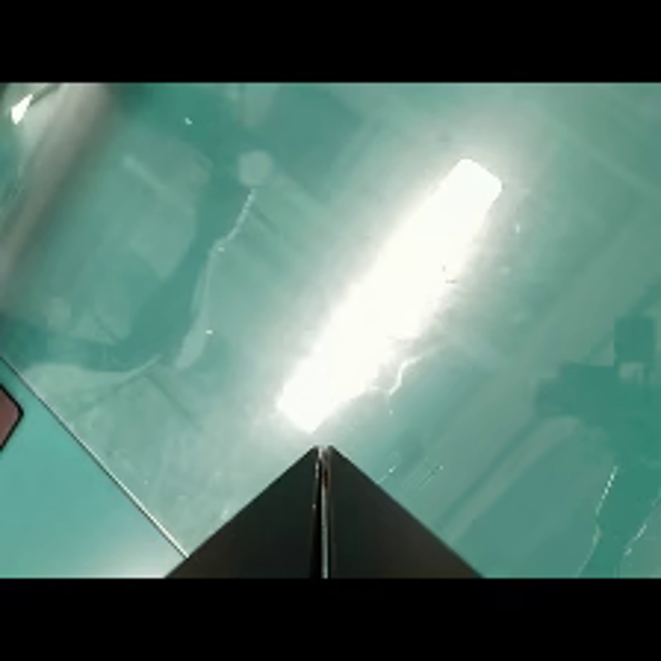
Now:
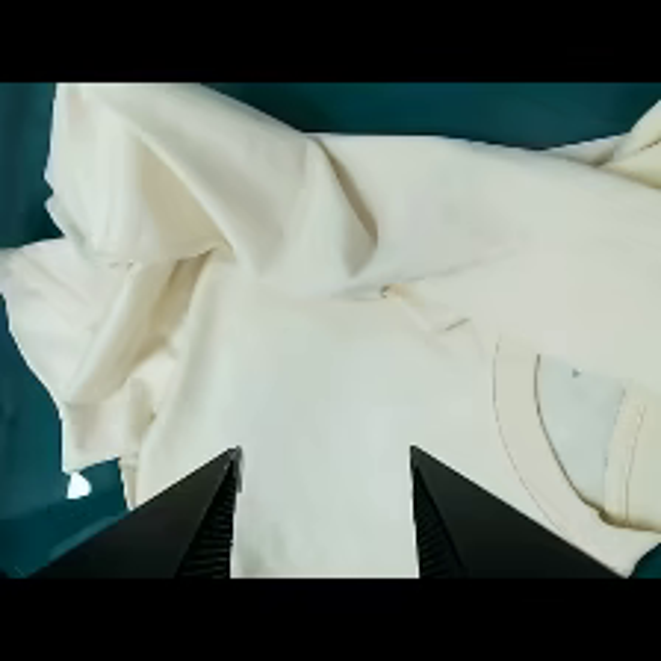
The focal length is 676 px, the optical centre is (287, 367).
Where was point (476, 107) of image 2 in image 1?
out of view
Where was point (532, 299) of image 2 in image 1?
out of view
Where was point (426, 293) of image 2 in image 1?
out of view
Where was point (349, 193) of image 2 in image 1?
out of view
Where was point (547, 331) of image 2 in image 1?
out of view
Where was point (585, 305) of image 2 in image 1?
out of view
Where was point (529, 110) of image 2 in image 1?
out of view
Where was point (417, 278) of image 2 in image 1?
out of view
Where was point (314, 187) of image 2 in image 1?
out of view
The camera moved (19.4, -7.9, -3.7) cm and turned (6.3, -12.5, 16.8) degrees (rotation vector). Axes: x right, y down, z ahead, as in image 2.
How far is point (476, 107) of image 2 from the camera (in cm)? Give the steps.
Match in image 1: out of view, so can't triangulate
Depth by eye ≈ 34.2 cm
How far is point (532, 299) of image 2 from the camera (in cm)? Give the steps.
Match in image 1: out of view, so can't triangulate
Depth by eye ≈ 33.4 cm
